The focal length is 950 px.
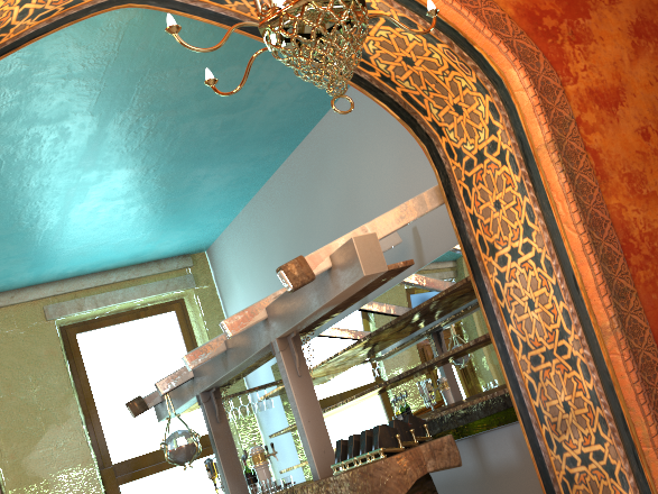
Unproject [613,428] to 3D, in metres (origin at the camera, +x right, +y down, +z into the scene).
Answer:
(1.69, 1.08, 5.46)

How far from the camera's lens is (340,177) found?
9288 millimetres

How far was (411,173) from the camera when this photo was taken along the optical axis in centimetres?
811

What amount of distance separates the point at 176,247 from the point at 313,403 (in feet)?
18.1

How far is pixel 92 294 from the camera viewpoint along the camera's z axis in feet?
40.7

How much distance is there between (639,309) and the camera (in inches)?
218

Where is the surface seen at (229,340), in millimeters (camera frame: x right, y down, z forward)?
(-801, 789, 8307)

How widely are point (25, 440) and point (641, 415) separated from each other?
8280 millimetres

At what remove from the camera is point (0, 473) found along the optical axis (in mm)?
11498

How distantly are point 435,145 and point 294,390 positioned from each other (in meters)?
2.13

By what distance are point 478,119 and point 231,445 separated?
4.51 meters

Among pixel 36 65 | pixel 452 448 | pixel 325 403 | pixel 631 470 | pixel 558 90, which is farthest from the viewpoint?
pixel 325 403

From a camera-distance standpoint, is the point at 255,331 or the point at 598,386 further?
the point at 255,331

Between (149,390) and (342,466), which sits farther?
(149,390)

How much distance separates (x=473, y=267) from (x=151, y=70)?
2.81 metres

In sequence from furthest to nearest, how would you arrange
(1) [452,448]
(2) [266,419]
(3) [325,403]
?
(2) [266,419]
(3) [325,403]
(1) [452,448]

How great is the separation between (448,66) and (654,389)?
7.83 ft

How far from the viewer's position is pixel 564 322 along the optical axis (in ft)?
18.7

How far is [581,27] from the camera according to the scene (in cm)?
608

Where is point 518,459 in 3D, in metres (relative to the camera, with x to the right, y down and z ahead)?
(1.53, 1.70, 7.47)

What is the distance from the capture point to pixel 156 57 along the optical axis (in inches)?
282

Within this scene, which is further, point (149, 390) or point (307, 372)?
point (149, 390)

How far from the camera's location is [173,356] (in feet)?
41.5
